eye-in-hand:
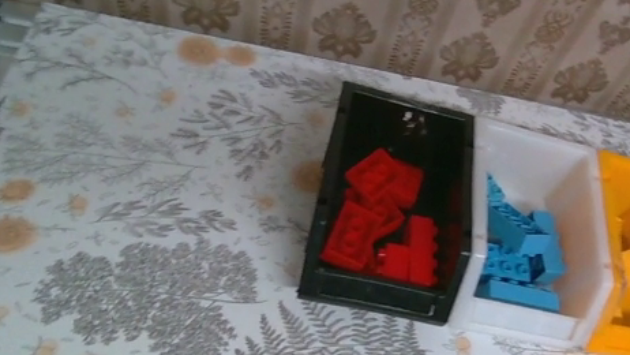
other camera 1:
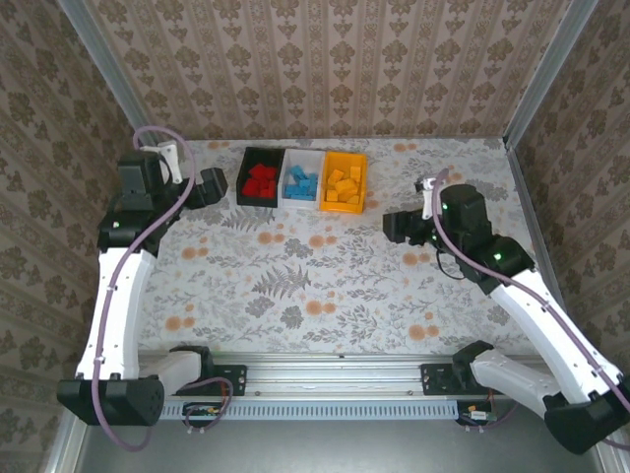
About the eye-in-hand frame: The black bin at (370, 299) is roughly 5.1 in across.
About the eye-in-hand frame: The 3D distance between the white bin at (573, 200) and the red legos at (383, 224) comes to 7.2 in.
